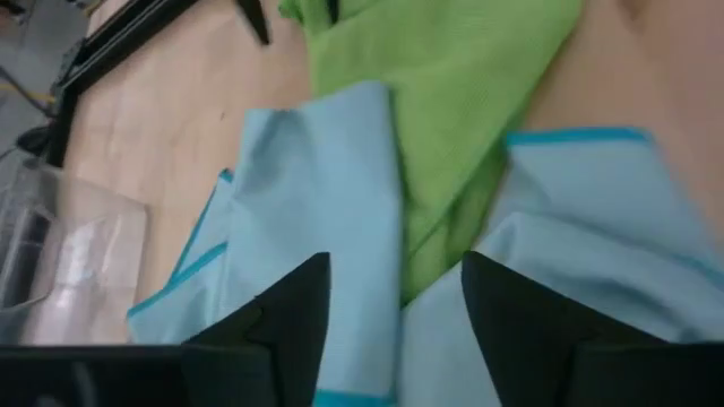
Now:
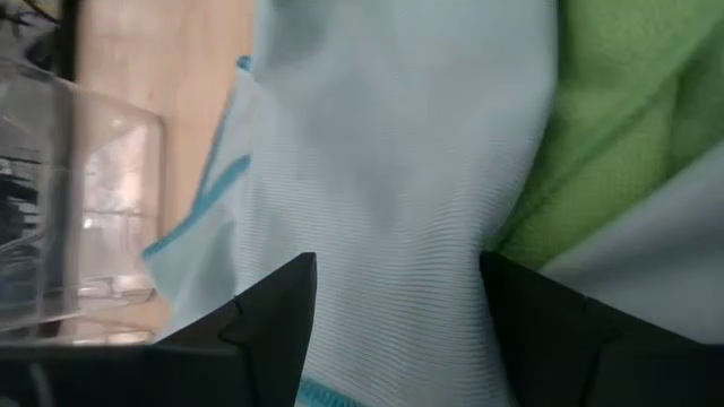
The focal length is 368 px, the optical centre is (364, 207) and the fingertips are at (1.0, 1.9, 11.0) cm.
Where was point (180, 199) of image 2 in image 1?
[157, 274]
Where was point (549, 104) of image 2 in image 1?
[400, 215]
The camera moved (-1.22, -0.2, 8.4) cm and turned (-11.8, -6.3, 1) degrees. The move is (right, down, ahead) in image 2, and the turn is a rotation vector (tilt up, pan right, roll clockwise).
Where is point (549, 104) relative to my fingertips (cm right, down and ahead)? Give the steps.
In image 1: (400, 215)
Lens distortion: small
Corrected for the turn = (400, 215) rotated by (11.8, 6.3, -1) degrees = (442, 137)
Shift in x = 442 − 549 = -107 px
Pixels from centre = 442 − 364 = 78 px
Depth = (focal length × move right − pixels from centre × move ahead) / shift = (368 × (-1.22) − 78 × 8.4) / (-107) = (-448.96 − 655.2) / (-107) = -1104.16 / (-107) = 10.3 cm
Right of the camera = (x − centre x) × depth / focal length = (549 − 364) × 10.3 / 368 = 5.2 cm
Down from the camera = (y − centre y) × depth / focal length = (104 − 207) × 10.3 / 368 = -2.9 cm
From the fingertips = (right, down, depth) − fingertips = (5.2, -2.9, 10.3) − (1.0, 1.9, 11.0) = (4.2, -4.8, -0.7) cm
Between the fingers? no
